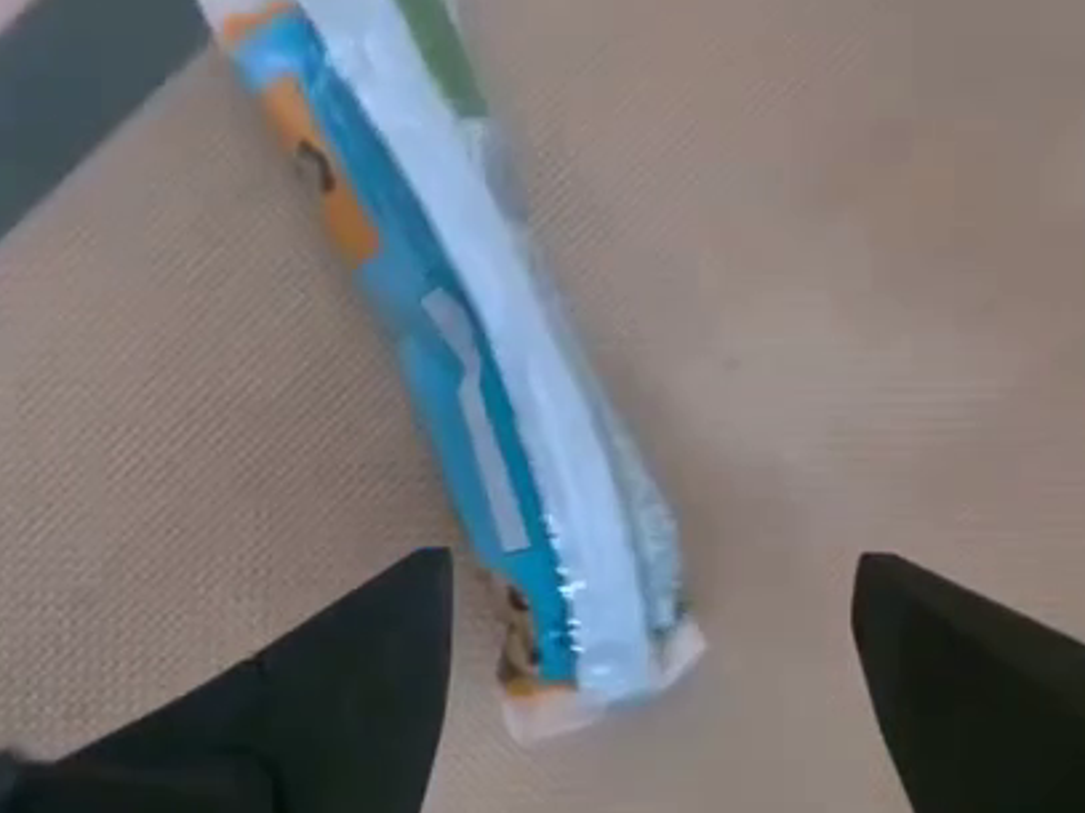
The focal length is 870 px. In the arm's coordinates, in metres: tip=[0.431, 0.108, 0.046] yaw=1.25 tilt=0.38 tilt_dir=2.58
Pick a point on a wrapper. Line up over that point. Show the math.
Wrapper: at (347, 57)
Going straight down, the gripper lands at: (616, 586)
Error right in the image: about -0.042 m
Error up in the image: about 0.082 m
Image right, in the arm's axes = (cos(yaw), sin(yaw)) = (cos(1.25), sin(1.25)) = (0.315, 0.949)
Image up, in the arm's axes = (-sin(yaw), cos(yaw)) = (-0.949, 0.315)
Move = error right * image right + error up * image up = -0.042 * (0.315, 0.949) + 0.082 * (-0.949, 0.315) = (-0.091, -0.014) m
Target = tip + move = (0.431, 0.108) + (-0.091, -0.014) = (0.340, 0.094) m
Length of the move = sqrt((-0.091)^2 + (-0.014)^2) = 0.092 m
Lined up to begin with (within 0.02 m)? 0.092 >= 0.02, so no
